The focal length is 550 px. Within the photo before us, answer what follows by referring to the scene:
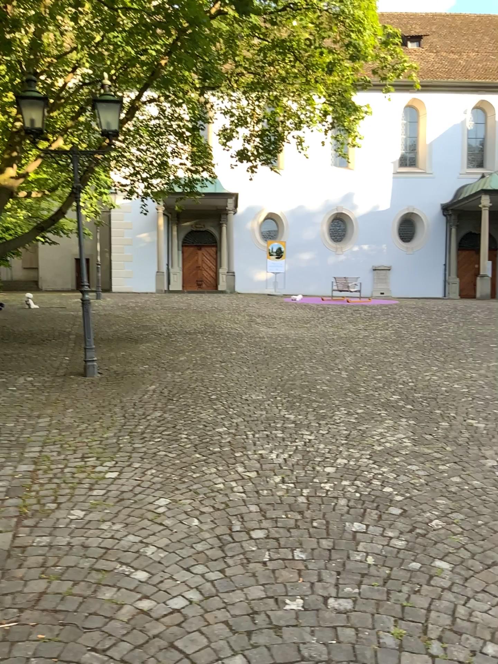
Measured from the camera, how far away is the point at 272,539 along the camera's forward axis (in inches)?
107

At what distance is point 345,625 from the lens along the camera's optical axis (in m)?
2.08

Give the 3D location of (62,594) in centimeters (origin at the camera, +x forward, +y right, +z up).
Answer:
(230, -77, -112)

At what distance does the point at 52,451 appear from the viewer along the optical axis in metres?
4.10

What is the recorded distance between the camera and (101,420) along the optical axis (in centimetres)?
491

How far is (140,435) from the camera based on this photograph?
14.7 ft

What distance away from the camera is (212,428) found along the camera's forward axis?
465 cm

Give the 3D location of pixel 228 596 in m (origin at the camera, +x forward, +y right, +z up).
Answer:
(2.27, -0.08, -1.11)

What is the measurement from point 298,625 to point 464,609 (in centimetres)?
66

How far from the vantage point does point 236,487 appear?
3.37 metres

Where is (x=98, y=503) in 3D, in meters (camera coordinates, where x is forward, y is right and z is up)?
(3.18, -0.86, -1.03)

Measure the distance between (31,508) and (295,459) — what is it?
173 cm

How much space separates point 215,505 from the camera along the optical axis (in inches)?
123

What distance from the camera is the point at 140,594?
7.50 feet
